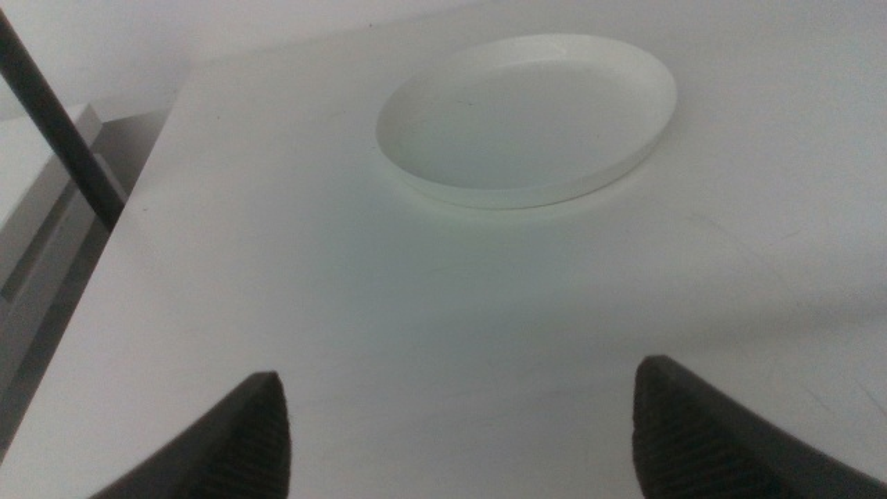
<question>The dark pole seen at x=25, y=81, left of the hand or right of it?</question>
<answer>Left.</answer>
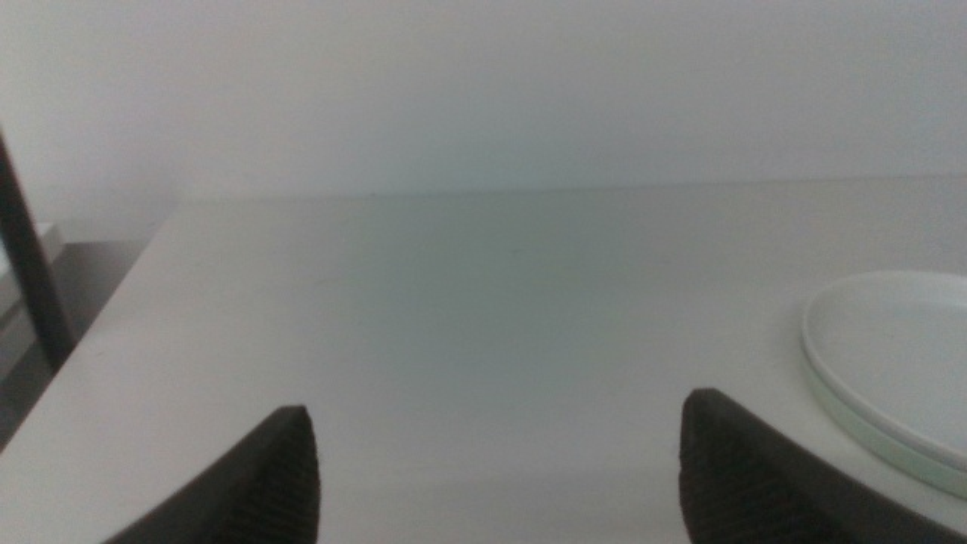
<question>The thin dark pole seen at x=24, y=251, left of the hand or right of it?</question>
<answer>Left.</answer>
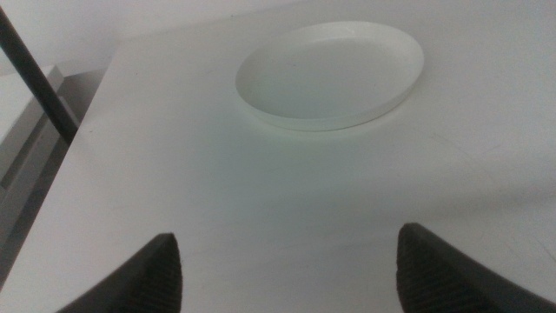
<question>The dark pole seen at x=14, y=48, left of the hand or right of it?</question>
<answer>Left.</answer>
